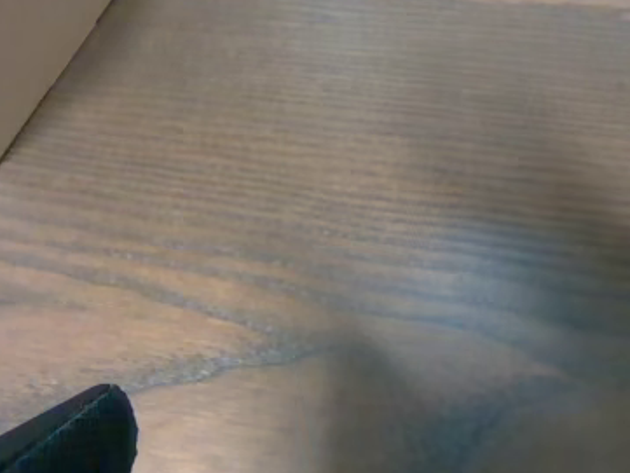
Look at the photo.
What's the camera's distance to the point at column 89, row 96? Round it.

roughly 26 cm

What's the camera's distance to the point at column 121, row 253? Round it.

roughly 22 cm

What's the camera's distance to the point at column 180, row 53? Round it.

roughly 27 cm

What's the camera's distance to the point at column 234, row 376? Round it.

roughly 19 cm

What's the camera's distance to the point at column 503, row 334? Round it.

roughly 19 cm

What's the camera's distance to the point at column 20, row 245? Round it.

roughly 23 cm

